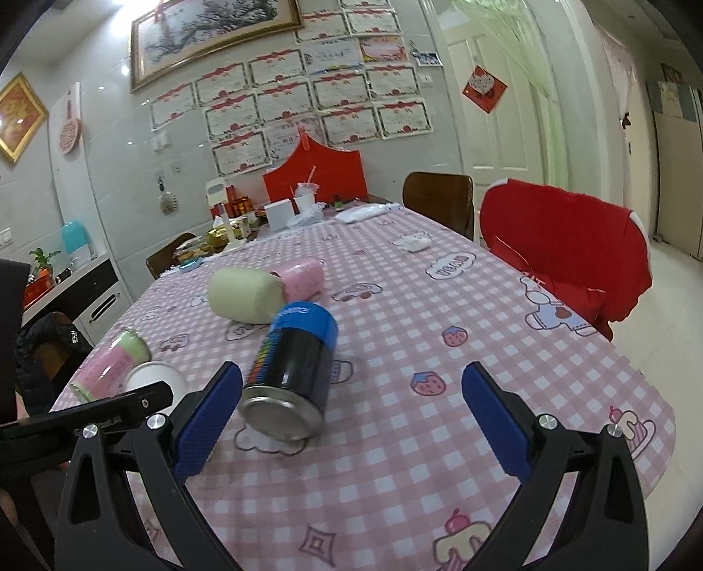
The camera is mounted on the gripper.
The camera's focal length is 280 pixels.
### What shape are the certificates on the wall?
Rectangular

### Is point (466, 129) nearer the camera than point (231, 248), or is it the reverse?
point (231, 248)

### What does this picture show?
A two-fingered gripper is held over a dining table with a checked tablecloth and several cans and other items on it, in a room with certificates on the wall.

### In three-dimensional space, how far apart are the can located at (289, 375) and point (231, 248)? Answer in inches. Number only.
29.1

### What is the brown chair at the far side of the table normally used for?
It is used for sitting on.

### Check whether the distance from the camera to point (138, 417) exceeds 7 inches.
No

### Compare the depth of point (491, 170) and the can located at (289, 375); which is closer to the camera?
can located at (289, 375)

